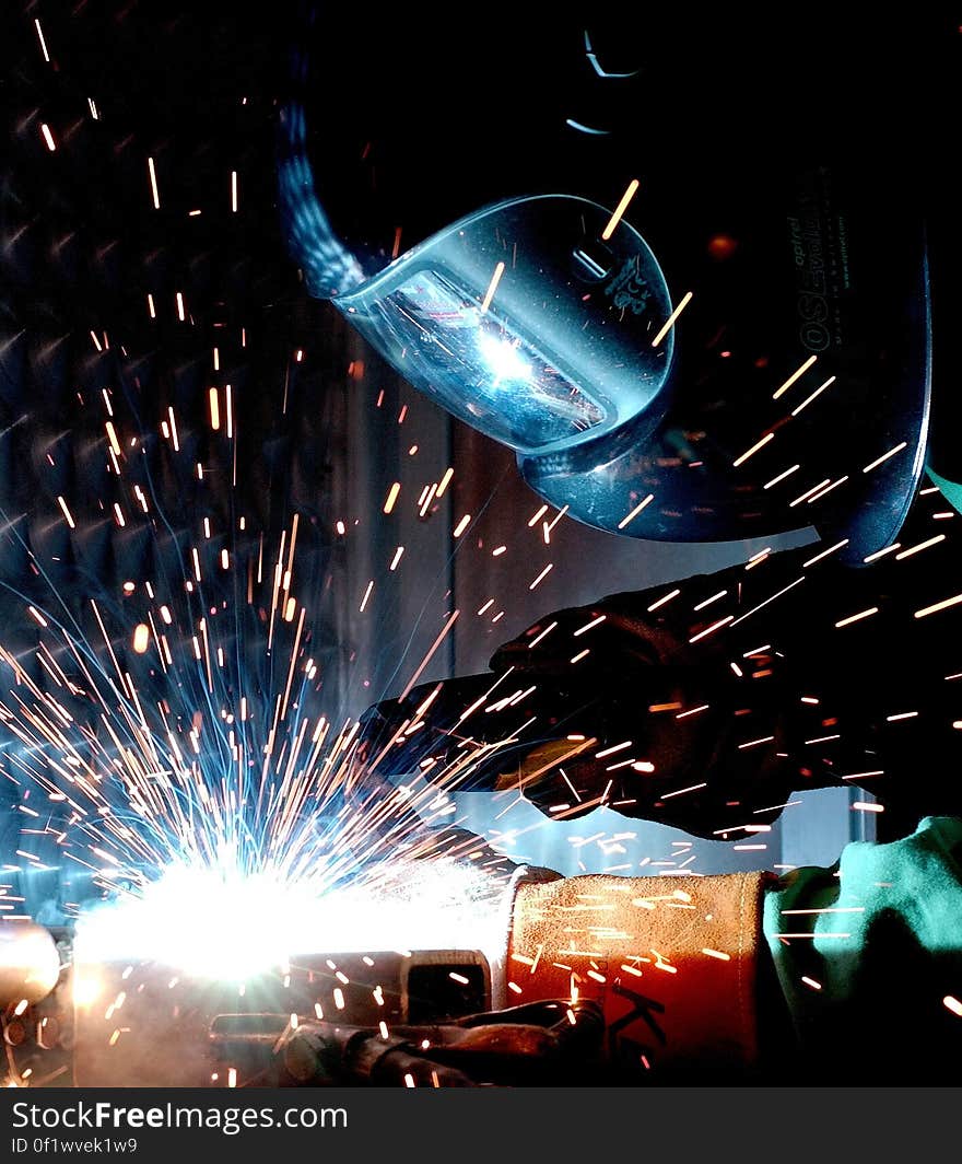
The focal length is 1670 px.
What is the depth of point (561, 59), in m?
0.611
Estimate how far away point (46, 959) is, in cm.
56.8
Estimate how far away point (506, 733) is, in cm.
76.8
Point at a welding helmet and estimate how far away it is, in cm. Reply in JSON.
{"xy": [642, 267], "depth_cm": 64.1}
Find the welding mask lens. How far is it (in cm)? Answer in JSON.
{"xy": [527, 323], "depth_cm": 66.0}
